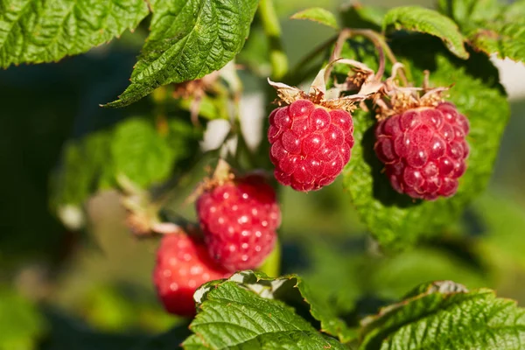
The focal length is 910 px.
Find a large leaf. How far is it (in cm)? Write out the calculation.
Location: (480, 139)
Endpoints: (379, 241), (482, 55)
Size in the image = √((482 - 379)² + (241 - 55)²) = 213 px
Actual size ≈ 4.7 cm
Depth = focal length × actual size / size in the image = 910 × 4.7 / 213 = 20.1 cm
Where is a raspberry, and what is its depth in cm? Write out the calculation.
Location: (424, 150)
Endpoints: (409, 195), (439, 103)
Size in the image = √((439 - 409)² + (195 - 103)²) = 97 px
Actual size ≈ 2.0 cm
Depth = focal length × actual size / size in the image = 910 × 2.0 / 97 = 18.8 cm
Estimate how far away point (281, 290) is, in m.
0.193
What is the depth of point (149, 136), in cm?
24.4
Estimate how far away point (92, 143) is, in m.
0.254
